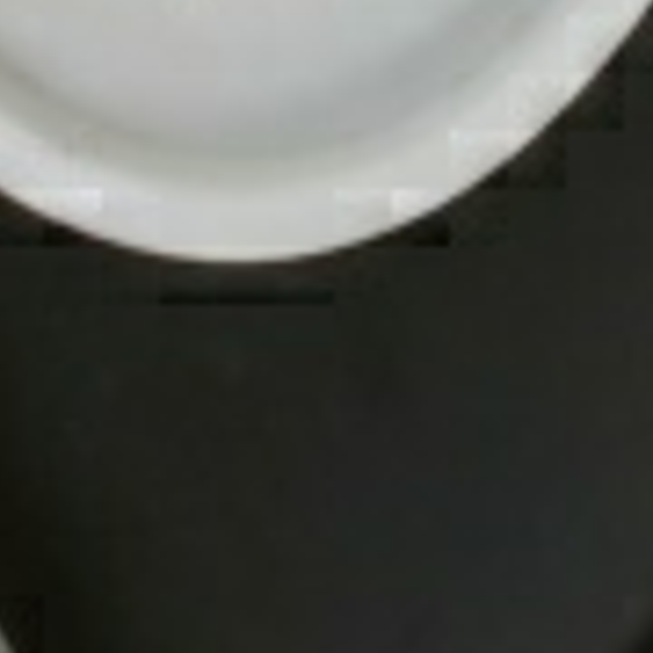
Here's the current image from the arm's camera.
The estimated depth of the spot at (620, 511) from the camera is 20.6 cm.
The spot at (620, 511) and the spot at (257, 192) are 7.6 cm apart.
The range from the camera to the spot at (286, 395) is 20.6 cm.
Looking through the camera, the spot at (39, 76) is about 19.4 cm away.
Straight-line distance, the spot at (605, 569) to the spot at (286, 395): 6.1 cm.
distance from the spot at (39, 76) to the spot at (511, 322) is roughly 8.3 cm
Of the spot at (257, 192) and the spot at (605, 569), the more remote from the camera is the spot at (605, 569).
